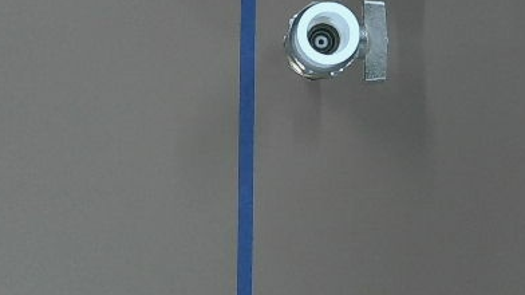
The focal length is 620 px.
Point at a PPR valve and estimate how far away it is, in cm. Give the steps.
Pixel: (327, 39)
Edge pixels: (336, 2), (336, 75)
Span in pixels = 75 − 2 = 73 px
Actual span ≈ 4.0 cm
Distance from the camera = focal length × actual span ÷ span in pixels = 620 × 4.0 ÷ 73 = 34.0 cm
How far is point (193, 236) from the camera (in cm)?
41.6
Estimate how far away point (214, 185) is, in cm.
41.7
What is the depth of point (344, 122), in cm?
42.2
